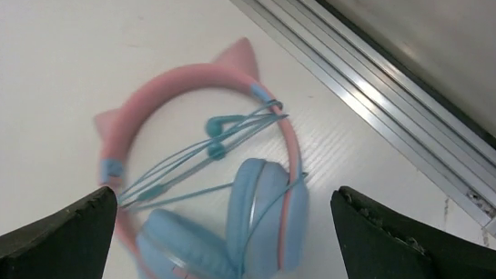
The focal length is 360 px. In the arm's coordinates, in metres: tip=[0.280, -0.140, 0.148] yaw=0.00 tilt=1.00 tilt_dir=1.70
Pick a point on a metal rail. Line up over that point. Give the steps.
Metal rail: at (369, 81)
Spot straight below the gripper: (253, 192)
Gap right in the image ≈ 0.094 m
Gap up in the image ≈ 0.095 m
Image right, in the arm's axes = (cos(yaw), sin(yaw)) = (cos(0.00), sin(0.00)) = (1.000, 0.000)
Image up, in the arm's axes = (-sin(yaw), cos(yaw)) = (0.000, 1.000)
Move = gap right × image right + gap up × image up = 0.094 × (1.000, 0.000) + 0.095 × (0.000, 1.000) = (0.094, 0.095) m
Goal = tip + move = (0.280, -0.140) + (0.094, 0.095) = (0.374, -0.045) m
Length of the move = √(0.094² + 0.095²) = 0.134 m
Already lined up (within 0.02 m)? 0.134 ≥ 0.02, so no
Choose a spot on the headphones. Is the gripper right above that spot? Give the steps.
Headphones: at (269, 217)
Spot straight below the gripper: (253, 192)
Gap right in the image ≈ 0.010 m
Gap up in the image ≈ -0.016 m
Image right, in the arm's axes = (cos(yaw), sin(yaw)) = (cos(0.00), sin(0.00)) = (1.000, 0.000)
Image up, in the arm's axes = (-sin(yaw), cos(yaw)) = (0.000, 1.000)
Move = gap right × image right + gap up × image up = 0.010 × (1.000, 0.000) + (-0.016) × (0.000, 1.000) = (0.010, -0.016) m
Goal = tip + move = (0.280, -0.140) + (0.010, -0.016) = (0.290, -0.156) m
Length of the move = √(0.010² + (-0.016)²) = 0.019 m
Lined up (within 0.02 m)? 0.019 < 0.02, so yes
